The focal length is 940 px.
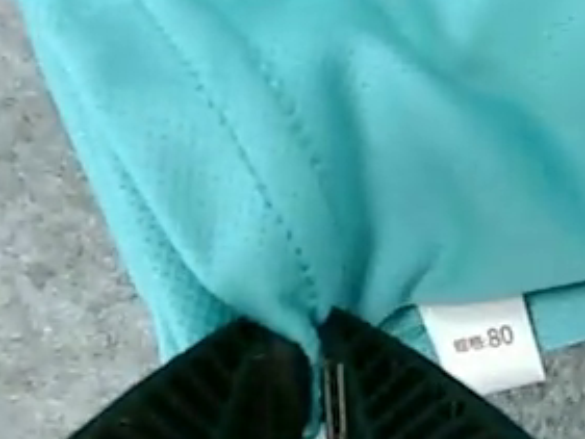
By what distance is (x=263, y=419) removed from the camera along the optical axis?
11.9 centimetres

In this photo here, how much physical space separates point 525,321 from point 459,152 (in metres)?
0.028

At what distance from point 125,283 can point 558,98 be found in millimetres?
72

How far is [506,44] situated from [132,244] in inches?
2.36

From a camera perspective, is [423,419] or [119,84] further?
[119,84]

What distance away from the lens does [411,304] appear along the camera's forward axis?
13.6 centimetres

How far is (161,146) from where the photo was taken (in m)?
0.128

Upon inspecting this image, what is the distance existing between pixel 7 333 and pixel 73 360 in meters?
0.012

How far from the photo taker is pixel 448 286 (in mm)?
133

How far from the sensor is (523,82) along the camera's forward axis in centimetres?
12.6

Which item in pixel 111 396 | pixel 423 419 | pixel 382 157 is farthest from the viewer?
pixel 111 396

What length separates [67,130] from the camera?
0.142 metres

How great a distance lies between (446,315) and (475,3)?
4.5cm

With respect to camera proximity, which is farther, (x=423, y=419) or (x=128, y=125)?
(x=128, y=125)

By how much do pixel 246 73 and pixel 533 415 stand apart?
2.70 inches

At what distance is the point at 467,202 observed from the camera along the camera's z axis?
0.128 meters

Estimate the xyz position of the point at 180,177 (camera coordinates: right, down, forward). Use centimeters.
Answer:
(-1.5, -0.6, 12.9)

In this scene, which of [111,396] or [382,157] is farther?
[111,396]

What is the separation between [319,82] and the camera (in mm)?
126

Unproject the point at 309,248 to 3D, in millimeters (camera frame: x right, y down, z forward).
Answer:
(2, 4, 129)

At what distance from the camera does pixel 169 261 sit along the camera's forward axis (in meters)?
0.135

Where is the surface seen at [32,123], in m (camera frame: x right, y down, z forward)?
(-0.039, -0.015, 0.145)

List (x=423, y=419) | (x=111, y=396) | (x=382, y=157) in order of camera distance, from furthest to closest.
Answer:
(x=111, y=396) → (x=382, y=157) → (x=423, y=419)
